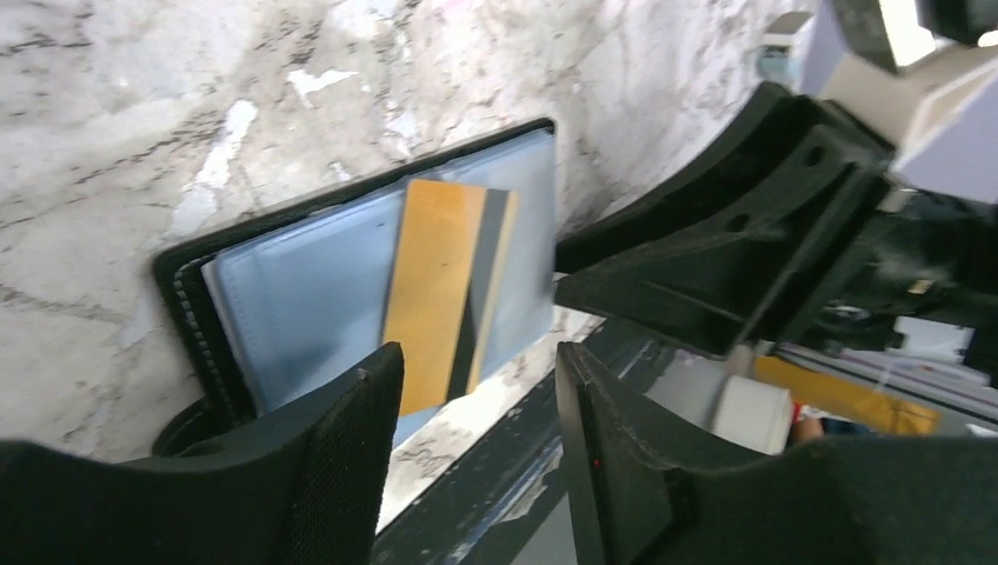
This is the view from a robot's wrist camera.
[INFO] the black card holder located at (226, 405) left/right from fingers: Left by 6.5 cm.
